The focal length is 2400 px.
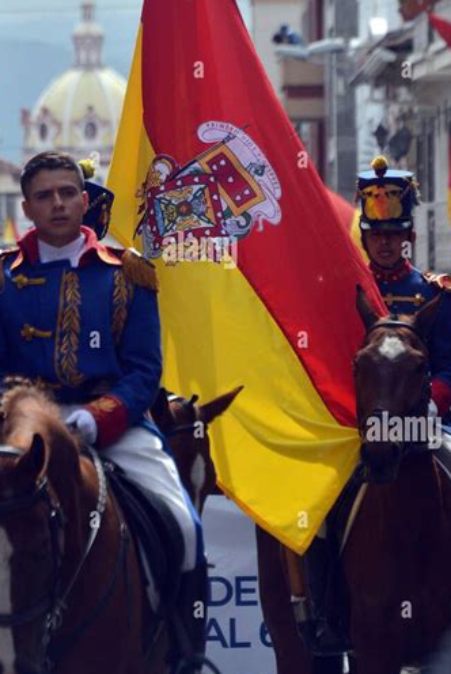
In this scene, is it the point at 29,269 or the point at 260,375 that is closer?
the point at 29,269

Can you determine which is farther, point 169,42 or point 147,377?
point 169,42

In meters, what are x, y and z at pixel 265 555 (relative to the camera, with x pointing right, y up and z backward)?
(0.20, -1.10, -12.11)

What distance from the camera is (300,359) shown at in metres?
11.7

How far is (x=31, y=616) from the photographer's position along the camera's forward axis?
25.5ft

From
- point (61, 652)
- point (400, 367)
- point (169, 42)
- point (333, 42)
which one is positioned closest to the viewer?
point (61, 652)

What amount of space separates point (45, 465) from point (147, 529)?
3.43 ft

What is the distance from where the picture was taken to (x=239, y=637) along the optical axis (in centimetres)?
1301

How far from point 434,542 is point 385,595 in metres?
0.33

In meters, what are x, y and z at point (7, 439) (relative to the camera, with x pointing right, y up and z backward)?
(-0.73, -0.35, -8.08)

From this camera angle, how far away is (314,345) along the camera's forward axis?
38.4 ft

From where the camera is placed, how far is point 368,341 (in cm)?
1071

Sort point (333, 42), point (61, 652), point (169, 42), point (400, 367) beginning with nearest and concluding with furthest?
point (61, 652)
point (400, 367)
point (169, 42)
point (333, 42)

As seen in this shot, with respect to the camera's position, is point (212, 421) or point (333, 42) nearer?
point (212, 421)

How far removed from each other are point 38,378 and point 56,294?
35 centimetres

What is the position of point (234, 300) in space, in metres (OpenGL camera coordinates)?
(0.04, 0.18, -12.00)

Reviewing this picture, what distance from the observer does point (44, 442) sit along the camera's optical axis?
7906 mm

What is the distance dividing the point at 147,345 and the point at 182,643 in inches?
44.8

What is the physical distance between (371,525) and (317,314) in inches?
56.4

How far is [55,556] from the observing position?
7.99m

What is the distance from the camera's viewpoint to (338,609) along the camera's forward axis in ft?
36.1

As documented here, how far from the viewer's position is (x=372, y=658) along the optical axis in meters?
10.6

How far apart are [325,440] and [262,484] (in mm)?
366
